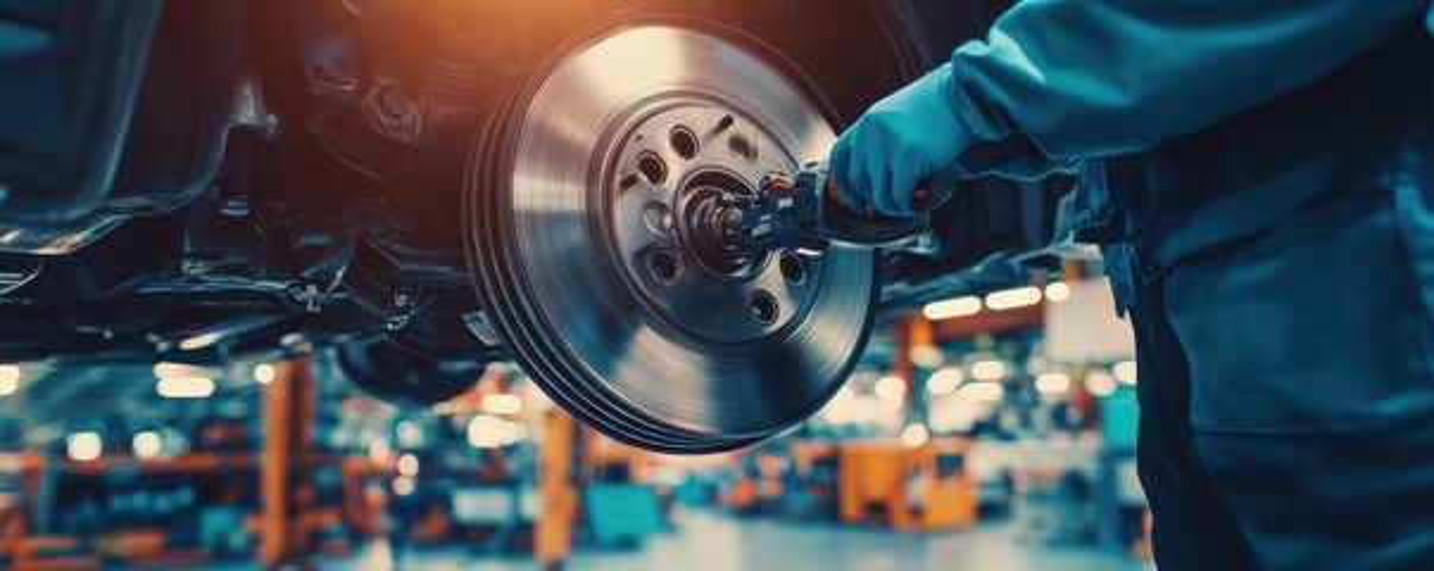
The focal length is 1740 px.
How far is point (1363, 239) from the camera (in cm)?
99.0
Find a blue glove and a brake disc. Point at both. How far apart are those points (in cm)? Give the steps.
Blue glove: pixel (900, 146), depth: about 110.1 cm
Brake disc: pixel (643, 253), depth: about 133.1 cm
Gap in the image plane: about 18.4 cm
Depth gap = 133.1 - 110.1 = 23.0 cm
Distance = sqrt(gap in the image plane^2 + depth gap^2) = sqrt(18.4^2 + 23.0^2) = 29.5 cm
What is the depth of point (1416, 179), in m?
0.981
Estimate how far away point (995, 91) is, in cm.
104.2
